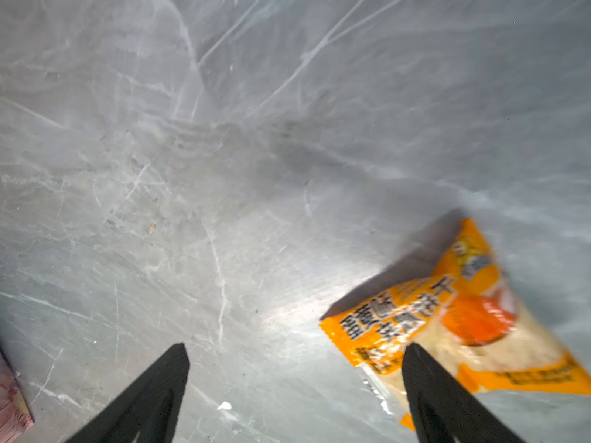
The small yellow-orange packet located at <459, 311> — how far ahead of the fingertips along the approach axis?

23 mm more.

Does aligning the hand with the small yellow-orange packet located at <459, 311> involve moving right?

Yes

